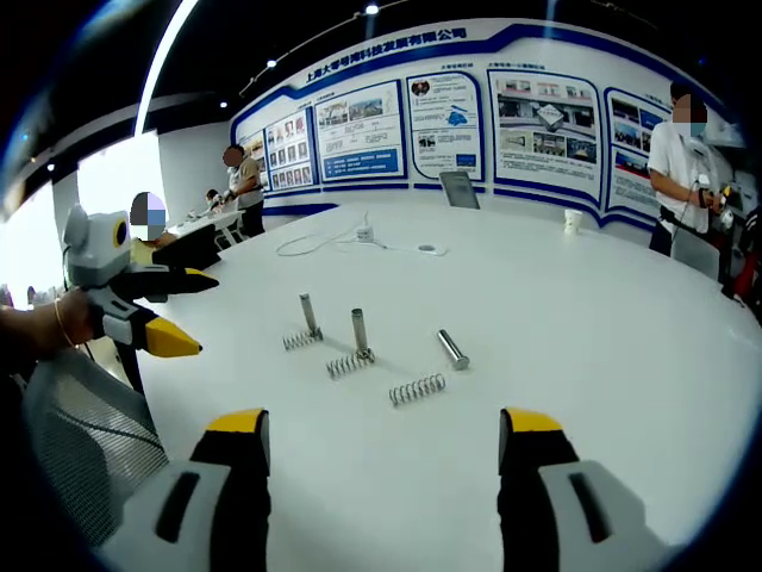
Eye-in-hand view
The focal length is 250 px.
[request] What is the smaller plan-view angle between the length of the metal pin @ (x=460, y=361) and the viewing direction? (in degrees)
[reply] Approximately 15 deg.
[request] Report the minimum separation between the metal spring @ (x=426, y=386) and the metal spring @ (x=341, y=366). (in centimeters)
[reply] Approximately 4.8 centimetres.
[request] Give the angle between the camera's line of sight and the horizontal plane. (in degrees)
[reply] Approximately 27 deg.
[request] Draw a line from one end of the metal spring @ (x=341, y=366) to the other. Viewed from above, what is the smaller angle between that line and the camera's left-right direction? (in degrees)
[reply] Approximately 29 deg.
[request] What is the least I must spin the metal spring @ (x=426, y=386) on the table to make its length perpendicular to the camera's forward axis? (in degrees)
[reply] Approximately 18 deg.
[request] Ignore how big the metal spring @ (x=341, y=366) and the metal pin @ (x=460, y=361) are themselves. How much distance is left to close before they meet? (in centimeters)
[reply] Approximately 7.5 centimetres.
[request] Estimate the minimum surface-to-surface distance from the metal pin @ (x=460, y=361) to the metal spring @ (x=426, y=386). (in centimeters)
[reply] Approximately 1.5 centimetres.
